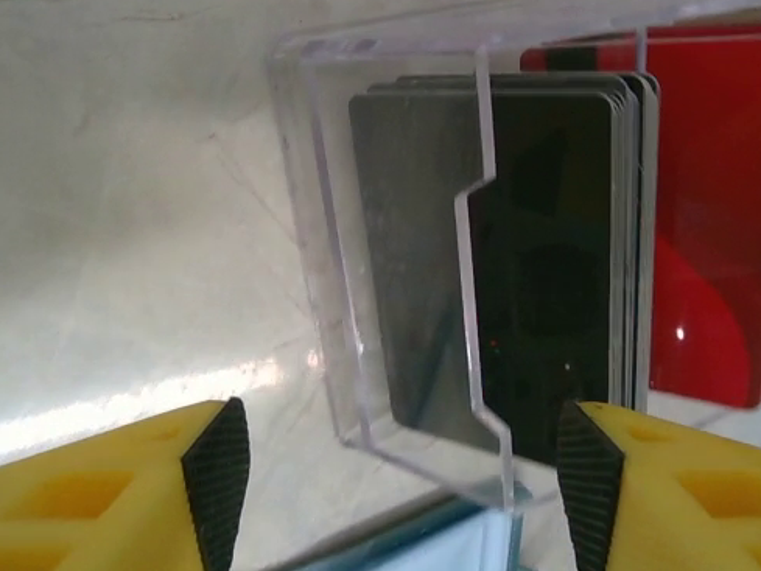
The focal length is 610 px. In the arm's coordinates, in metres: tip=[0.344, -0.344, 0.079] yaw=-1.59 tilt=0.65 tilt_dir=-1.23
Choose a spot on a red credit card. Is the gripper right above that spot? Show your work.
Red credit card: pixel (735, 80)
Spot straight below the gripper: (255, 310)
Offset right in the picture: about 0.074 m
Offset up in the picture: about 0.050 m
Picture right, in the arm's axes = (cos(yaw), sin(yaw)) = (cos(-1.59), sin(-1.59)) = (-0.019, -1.000)
Picture up, in the arm's axes = (-sin(yaw), cos(yaw)) = (1.000, -0.019)
Move = offset right * picture right + offset up * picture up = 0.074 * (-0.019, -1.000) + 0.050 * (1.000, -0.019) = (0.049, -0.075) m
Goal = tip + move = (0.344, -0.344) + (0.049, -0.075) = (0.393, -0.419) m
Length of the move = sqrt(0.049^2 + (-0.075)^2) = 0.090 m
Lined up (within 0.02 m)? 0.090 >= 0.02, so no
